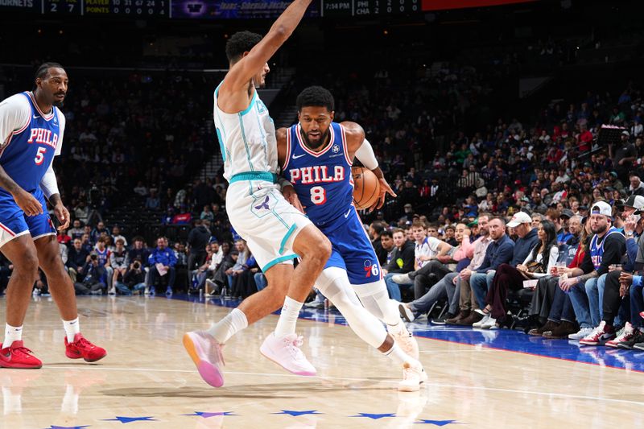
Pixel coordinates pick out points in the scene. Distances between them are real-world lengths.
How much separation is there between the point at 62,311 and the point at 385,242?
20.4 ft

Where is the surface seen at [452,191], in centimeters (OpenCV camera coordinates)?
(285, -49, 1741)

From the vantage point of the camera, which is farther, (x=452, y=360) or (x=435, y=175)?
(x=435, y=175)

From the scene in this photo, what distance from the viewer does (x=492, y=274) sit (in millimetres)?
8648

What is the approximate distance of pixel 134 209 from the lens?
21.5 meters

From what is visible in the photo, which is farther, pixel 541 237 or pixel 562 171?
pixel 562 171

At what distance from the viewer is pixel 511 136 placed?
18.8 metres

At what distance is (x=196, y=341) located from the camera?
4.04 m

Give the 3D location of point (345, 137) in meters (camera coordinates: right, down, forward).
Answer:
(0.14, -0.46, 4.68)

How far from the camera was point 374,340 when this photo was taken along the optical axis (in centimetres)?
442

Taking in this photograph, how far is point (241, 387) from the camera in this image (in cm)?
441

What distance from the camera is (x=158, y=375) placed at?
4812 mm

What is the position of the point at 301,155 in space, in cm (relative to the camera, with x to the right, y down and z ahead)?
(-12, -34, 463)

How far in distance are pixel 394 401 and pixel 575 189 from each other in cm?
963

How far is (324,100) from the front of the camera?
14.7ft

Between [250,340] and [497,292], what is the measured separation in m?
2.97

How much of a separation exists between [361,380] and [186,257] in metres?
12.4

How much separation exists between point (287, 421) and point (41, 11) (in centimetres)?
2150

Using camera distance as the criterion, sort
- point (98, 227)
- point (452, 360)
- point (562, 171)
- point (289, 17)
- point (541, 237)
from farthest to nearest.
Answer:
point (98, 227), point (562, 171), point (541, 237), point (452, 360), point (289, 17)

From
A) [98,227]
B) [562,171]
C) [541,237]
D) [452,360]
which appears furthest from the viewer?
[98,227]

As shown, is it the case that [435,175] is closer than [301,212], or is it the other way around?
[301,212]

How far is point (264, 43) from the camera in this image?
3967 mm

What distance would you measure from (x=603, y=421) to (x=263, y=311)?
5.82 ft
